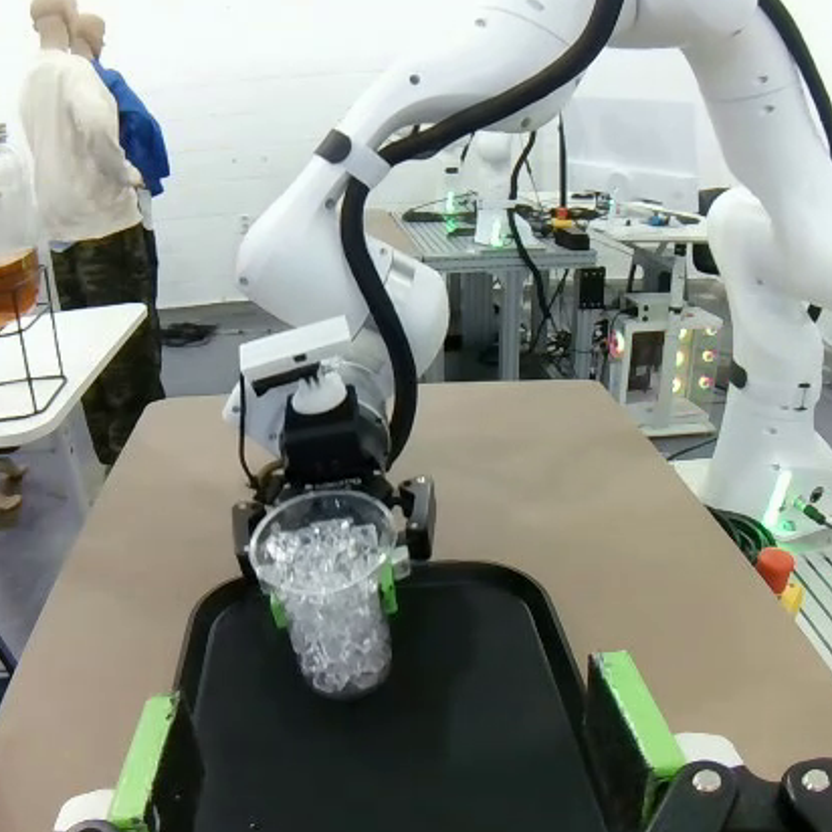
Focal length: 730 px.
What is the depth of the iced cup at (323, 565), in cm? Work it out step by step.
Physical size ≈ 12.7 cm
Edge pixels: (323, 493), (323, 693)
Apparent size = 693 − 493 = 200 px
Depth = focal length × physical size ÷ apparent size = 730 × 12.7 ÷ 200 = 46.4 cm
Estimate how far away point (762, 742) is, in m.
0.41
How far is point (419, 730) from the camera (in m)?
0.44
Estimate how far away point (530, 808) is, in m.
0.38
